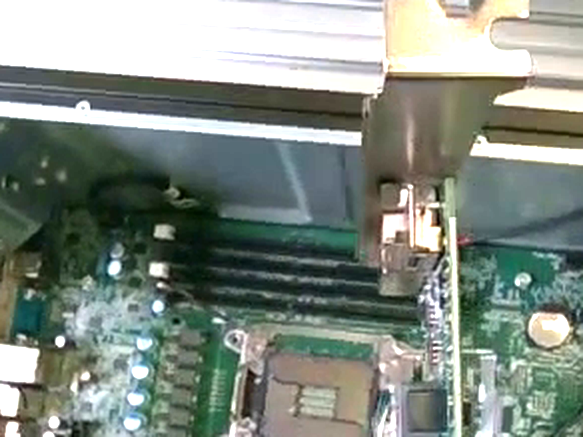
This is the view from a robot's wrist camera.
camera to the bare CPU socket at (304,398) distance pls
395 mm.
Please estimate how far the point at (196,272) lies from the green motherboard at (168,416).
76 mm.
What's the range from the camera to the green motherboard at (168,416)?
399 mm.
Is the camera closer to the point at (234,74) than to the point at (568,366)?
No.
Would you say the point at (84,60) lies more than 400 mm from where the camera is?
Yes.
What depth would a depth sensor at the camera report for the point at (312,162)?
319 mm.
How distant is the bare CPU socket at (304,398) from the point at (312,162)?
136 mm.
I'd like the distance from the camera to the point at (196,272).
419 mm.
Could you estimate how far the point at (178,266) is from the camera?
418 mm.
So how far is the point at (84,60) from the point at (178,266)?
151 mm.
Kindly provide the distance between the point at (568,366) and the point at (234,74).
250 mm.
